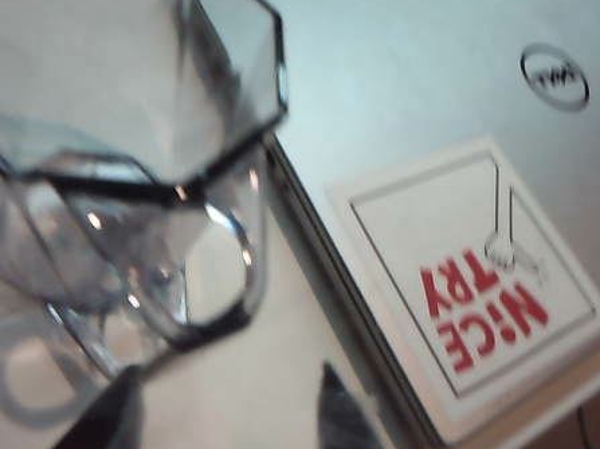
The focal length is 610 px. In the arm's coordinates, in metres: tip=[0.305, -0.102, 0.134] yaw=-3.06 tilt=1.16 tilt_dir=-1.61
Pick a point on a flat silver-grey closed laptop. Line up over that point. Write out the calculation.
Flat silver-grey closed laptop: at (494, 129)
Spot straight below the gripper: below the image
Gap right in the image: about 0.127 m
Gap up in the image: about 0.145 m
Image right, in the arm's axes = (cos(yaw), sin(yaw)) = (cos(-3.06), sin(-3.06)) = (-0.997, -0.082)
Image up, in the arm's axes = (-sin(yaw), cos(yaw)) = (0.082, -0.997)
Move = gap right * image right + gap up * image up = 0.127 * (-0.997, -0.082) + 0.145 * (0.082, -0.997) = (-0.115, -0.155) m
Target = tip + move = (0.305, -0.102) + (-0.115, -0.155) = (0.190, -0.257) m
Length of the move = sqrt((-0.115)^2 + (-0.155)^2) = 0.193 m
Lined up before moving (within 0.02 m)? 0.193 >= 0.02, so no
